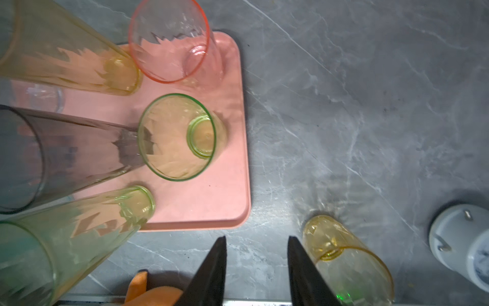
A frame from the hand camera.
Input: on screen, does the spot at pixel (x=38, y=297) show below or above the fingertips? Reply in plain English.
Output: The spot at pixel (x=38, y=297) appears below the fingertips in the photo.
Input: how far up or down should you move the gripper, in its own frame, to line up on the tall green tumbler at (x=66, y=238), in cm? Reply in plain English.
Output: The TCP, moving up or down in the gripper frame to center on the tall green tumbler at (x=66, y=238), needs to go 5.0 centimetres down.
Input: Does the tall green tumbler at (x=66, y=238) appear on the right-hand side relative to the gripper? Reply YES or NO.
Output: NO
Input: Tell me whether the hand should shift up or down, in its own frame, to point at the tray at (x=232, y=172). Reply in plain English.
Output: In the gripper frame, the vertical direction toward the tray at (x=232, y=172) is down.
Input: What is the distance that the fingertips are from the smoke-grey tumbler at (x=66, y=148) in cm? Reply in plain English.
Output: From the fingertips, the distance to the smoke-grey tumbler at (x=66, y=148) comes to 17.9 centimetres.
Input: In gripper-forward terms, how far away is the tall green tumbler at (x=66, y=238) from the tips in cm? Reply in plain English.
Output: The gripper's remaining advance to be level with the tall green tumbler at (x=66, y=238) is 4.2 centimetres.
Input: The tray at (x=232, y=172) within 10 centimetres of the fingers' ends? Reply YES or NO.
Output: NO
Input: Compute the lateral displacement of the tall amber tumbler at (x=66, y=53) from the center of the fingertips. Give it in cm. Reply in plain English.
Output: Laterally, the tall amber tumbler at (x=66, y=53) lies away from the gripper tips by 18.0 centimetres to the left.
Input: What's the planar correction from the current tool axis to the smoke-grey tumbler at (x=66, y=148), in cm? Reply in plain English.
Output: In gripper coordinates, pointing the fingers straight at the smoke-grey tumbler at (x=66, y=148) calls for a shift of 16.3 centimetres to the left and 2.2 centimetres up.
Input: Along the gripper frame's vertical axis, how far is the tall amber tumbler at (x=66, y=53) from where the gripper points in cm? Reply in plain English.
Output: The tool-frame vertical offset from the gripper line to the tall amber tumbler at (x=66, y=53) comes out to 9.1 centimetres up.
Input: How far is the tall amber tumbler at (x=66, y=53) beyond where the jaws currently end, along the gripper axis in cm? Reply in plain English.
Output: Looking down the gripper's axis, the fingertips are behind the tall amber tumbler at (x=66, y=53) by 12.1 centimetres.
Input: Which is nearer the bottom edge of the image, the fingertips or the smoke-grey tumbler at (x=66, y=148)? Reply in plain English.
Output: The fingertips are nearer the bottom of the image than the smoke-grey tumbler at (x=66, y=148).
